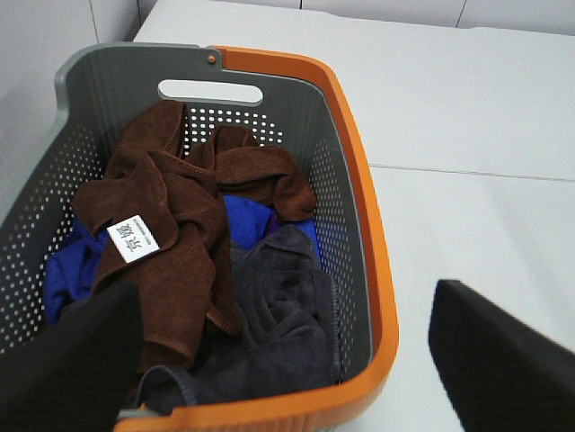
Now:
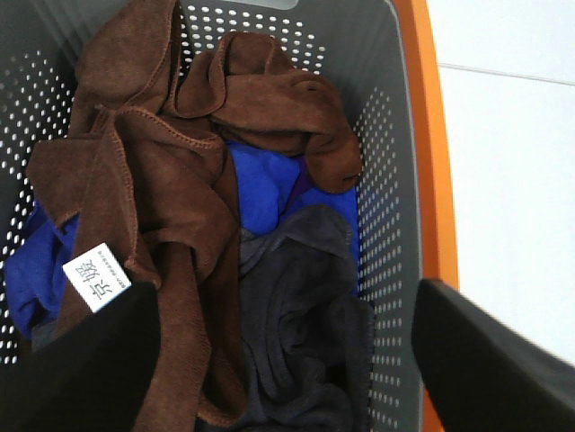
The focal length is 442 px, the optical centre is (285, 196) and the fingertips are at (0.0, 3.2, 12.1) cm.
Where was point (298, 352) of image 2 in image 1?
[280, 302]
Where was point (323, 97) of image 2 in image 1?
[284, 154]
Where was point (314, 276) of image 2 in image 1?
[287, 266]
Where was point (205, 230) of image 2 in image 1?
[207, 213]
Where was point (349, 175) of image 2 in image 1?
[307, 207]
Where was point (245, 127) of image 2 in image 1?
[230, 182]
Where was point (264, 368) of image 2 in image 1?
[253, 316]
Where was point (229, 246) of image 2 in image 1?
[223, 238]
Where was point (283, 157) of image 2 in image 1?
[259, 204]
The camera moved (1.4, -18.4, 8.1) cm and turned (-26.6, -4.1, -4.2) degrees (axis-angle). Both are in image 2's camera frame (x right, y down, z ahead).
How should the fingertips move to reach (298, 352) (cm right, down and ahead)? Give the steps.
Same point in image 1: (280, 302)
Lens distortion: small
Without the rotation = (280, 302) rotated by (26.6, 4.1, 4.2) degrees = (312, 94)
Parallax in y = 94 − 352 = -258 px
Pixels from centre = 94 − 196 = -102 px
Depth = (focal length × move down − pixels from centre × move ahead) / parallax = (442 × (-18.4) − (-102) × 8.1) / (-258) = (-8132.8 − (-826.2)) / (-258) = -7306.6 / (-258) = 28.3 cm
Right of the camera = (x − centre x) × depth / focal length = (298 − 285) × 28.3 / 442 = 0.8 cm
Down from the camera = (y − centre y) × depth / focal length = (352 − 196) × 28.3 / 442 = 10.0 cm
From the fingertips = (right, down, depth) − fingertips = (0.8, 10.0, 28.3) − (0.0, 3.2, 12.1) = (0.8, 6.8, 16.2) cm
Between the fingers? no
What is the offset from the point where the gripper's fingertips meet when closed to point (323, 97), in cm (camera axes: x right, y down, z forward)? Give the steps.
Same point in image 1: (284, 154)
Lens distortion: small
Without the rotation = (284, 154) rotated by (26.6, 4.1, 4.2) degrees = (331, -80)
Parallax in y = -80 − 97 = -177 px
Pixels from centre = -80 − 196 = -276 px
Depth = (focal length × move down − pixels from centre × move ahead) / parallax = (442 × (-18.4) − (-276) × 8.1) / (-177) = (-8132.8 − (-2235.6)) / (-177) = -5897.2 / (-177) = 33.3 cm
Right of the camera = (x − centre x) × depth / focal length = (323 − 285) × 33.3 / 442 = 2.9 cm
Down from the camera = (y − centre y) × depth / focal length = (97 − 196) × 33.3 / 442 = -7.5 cm
From the fingertips = (right, down, depth) − fingertips = (2.9, -7.5, 33.3) − (0.0, 3.2, 12.1) = (2.9, -10.7, 21.2) cm
Between the fingers? no
